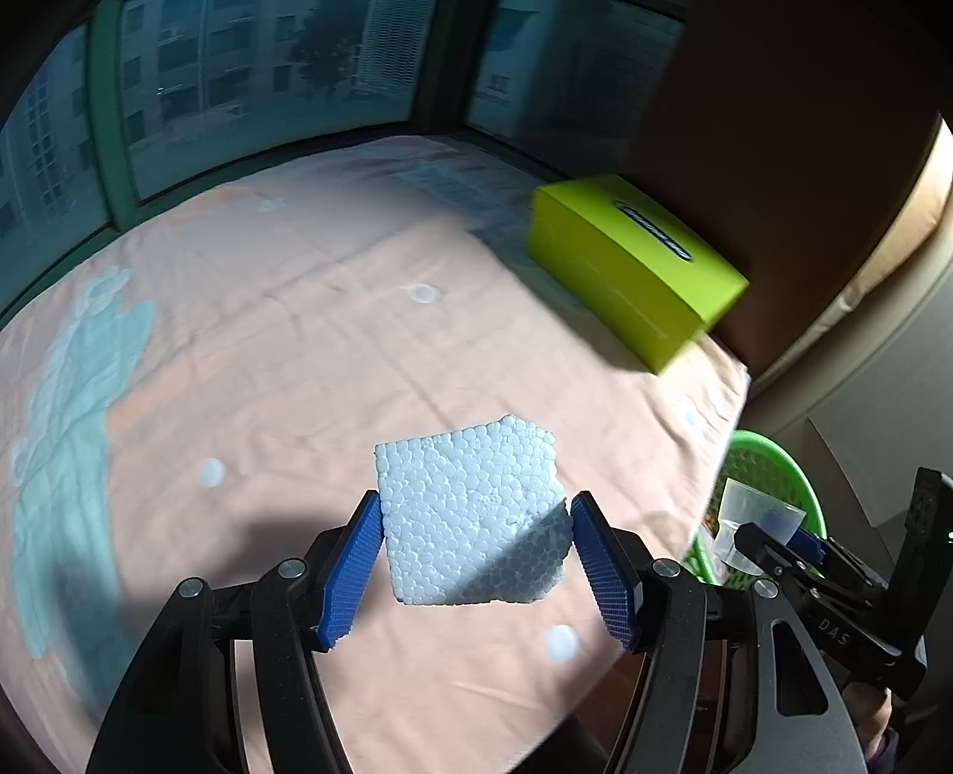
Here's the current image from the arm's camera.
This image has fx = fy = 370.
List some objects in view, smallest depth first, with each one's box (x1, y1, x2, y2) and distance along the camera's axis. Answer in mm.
1. green tissue box: [529, 175, 748, 373], 271 mm
2. green plastic basket: [683, 430, 827, 588], 403 mm

